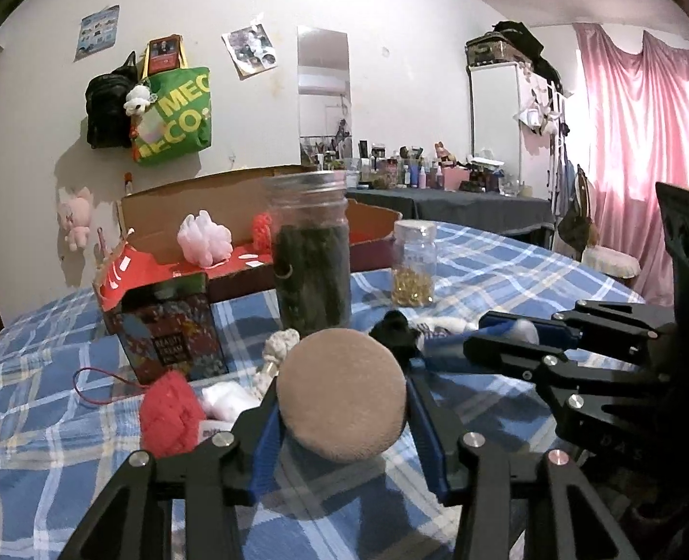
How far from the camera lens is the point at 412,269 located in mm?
272

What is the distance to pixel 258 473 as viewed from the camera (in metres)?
0.066

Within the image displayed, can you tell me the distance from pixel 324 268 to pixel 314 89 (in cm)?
146.1

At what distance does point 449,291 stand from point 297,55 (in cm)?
149.0

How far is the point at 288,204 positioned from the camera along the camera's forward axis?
184mm

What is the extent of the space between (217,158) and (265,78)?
46.1 centimetres

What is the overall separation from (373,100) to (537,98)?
3.794ft

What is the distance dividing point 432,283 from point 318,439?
22.6 centimetres

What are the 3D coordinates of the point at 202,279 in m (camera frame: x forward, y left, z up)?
(0.185, 0.095, 0.002)

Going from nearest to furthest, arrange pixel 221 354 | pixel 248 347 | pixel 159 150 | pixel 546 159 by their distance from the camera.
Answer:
pixel 221 354, pixel 248 347, pixel 159 150, pixel 546 159

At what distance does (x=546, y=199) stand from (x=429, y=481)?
2320 millimetres

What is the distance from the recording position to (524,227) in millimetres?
1337

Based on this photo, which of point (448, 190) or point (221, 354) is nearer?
point (221, 354)

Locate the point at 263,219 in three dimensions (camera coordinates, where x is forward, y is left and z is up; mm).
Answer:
(483, 137, 103)

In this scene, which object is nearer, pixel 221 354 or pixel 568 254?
pixel 221 354

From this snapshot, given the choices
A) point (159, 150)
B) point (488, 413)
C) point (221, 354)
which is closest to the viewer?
point (488, 413)

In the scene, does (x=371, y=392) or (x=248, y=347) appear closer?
(x=371, y=392)

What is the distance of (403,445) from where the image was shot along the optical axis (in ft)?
0.431

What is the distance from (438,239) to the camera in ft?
1.744

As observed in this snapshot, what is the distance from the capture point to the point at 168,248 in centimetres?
45.1

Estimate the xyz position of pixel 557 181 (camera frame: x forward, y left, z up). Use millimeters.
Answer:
(1744, -1595, 791)

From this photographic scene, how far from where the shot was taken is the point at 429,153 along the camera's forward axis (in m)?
1.762

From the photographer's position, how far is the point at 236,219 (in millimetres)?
507
